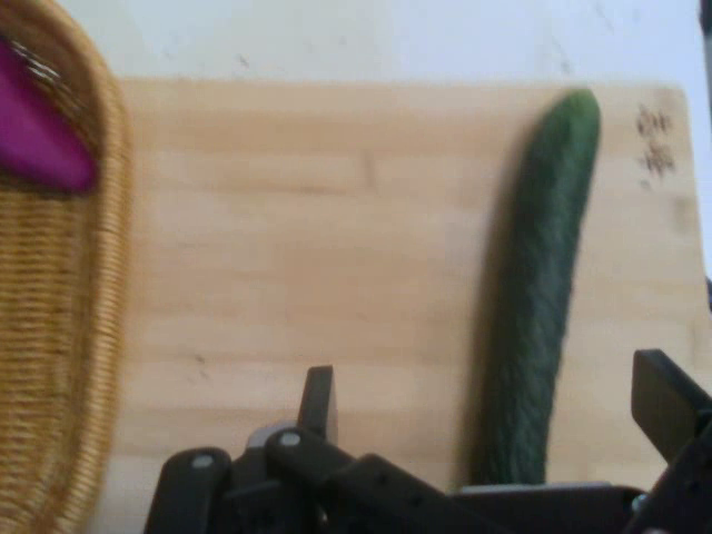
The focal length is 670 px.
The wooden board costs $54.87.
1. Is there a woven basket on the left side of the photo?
Yes, there is a woven basket on the left.
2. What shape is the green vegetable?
It is long and narrow with a rounded end.
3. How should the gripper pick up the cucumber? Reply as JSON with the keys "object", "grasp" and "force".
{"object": "cucumber", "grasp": "close the jaws across its narrow sides near the middle", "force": "gentle but firm enough not to slip"}
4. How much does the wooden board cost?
$54.87
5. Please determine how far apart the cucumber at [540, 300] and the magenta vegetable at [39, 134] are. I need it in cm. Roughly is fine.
26
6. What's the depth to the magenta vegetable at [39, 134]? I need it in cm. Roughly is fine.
33
